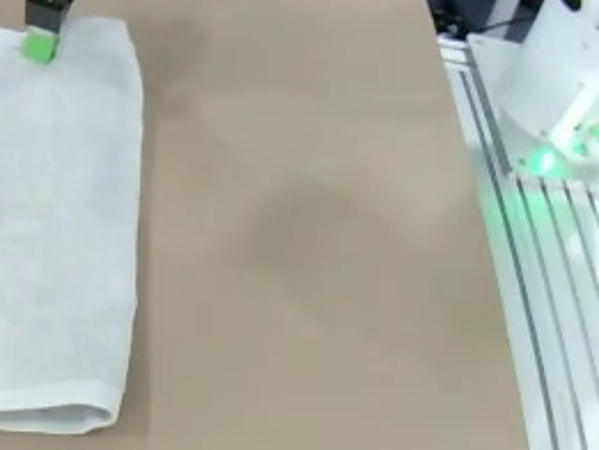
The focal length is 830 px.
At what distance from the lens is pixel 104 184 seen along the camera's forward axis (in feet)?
1.89

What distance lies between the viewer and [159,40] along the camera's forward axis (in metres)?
0.70

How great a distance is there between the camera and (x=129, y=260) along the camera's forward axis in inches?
21.12

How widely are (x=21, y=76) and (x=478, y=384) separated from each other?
1.373 feet

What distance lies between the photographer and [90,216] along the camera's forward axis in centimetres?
55.4

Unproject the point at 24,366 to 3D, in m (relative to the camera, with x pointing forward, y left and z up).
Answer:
(0.470, 0.163, -0.083)

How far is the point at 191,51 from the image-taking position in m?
0.70

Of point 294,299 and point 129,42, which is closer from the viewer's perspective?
point 294,299

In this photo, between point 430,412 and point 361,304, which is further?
point 361,304

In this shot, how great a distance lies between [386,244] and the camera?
1.947 ft

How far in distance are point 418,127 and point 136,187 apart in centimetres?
24.5

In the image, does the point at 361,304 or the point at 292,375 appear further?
the point at 361,304

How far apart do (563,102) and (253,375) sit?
1.803ft

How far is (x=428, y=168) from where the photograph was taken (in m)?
0.66

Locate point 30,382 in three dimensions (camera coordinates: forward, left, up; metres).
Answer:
(0.464, 0.157, -0.091)

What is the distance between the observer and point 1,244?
52.4cm

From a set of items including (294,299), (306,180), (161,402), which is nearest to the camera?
(161,402)

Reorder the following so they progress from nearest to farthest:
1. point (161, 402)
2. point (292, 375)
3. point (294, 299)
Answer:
1. point (161, 402)
2. point (292, 375)
3. point (294, 299)

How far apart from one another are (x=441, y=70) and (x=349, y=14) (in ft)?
0.34

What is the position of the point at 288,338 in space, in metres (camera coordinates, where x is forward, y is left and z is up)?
(0.522, 0.007, -0.071)

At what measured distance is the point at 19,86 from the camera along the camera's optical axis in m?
0.63

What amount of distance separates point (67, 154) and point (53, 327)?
0.15 metres

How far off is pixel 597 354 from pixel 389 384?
334 mm
